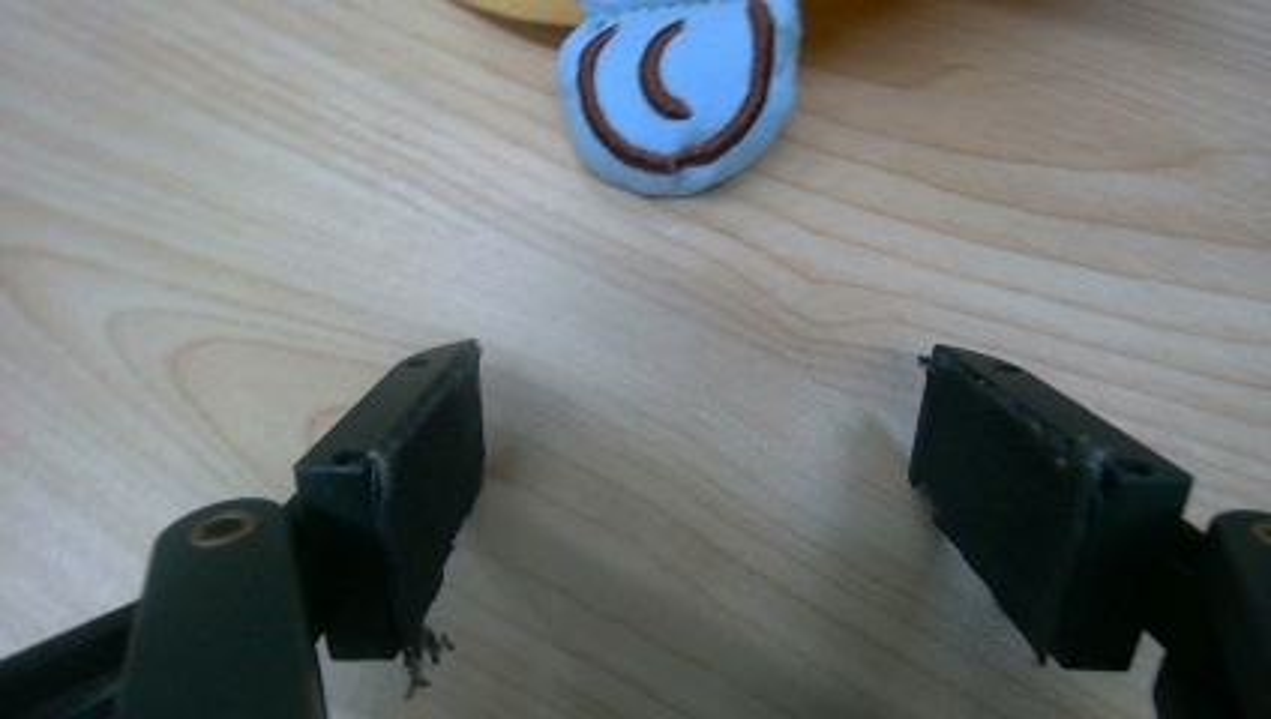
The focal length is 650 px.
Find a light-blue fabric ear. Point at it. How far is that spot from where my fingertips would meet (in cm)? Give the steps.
Where the fingertips would meet: at (685, 396), depth ≈ 11.2 cm
Light-blue fabric ear: at (675, 67), depth ≈ 11.3 cm
Forward = object depth − fingertip depth = 11.3 − 11.2 = 0.1 cm
Right of the fingertips ≈ -0.2 cm
Down from the fingertips ≈ -5.7 cm
Total distance = √(forward² + right² + down²) = √(0.1² + (-0.2)² + (-5.7)²) = 5.7 cm
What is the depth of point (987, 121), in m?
0.135
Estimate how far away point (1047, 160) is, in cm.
13.1
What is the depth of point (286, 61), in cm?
14.4
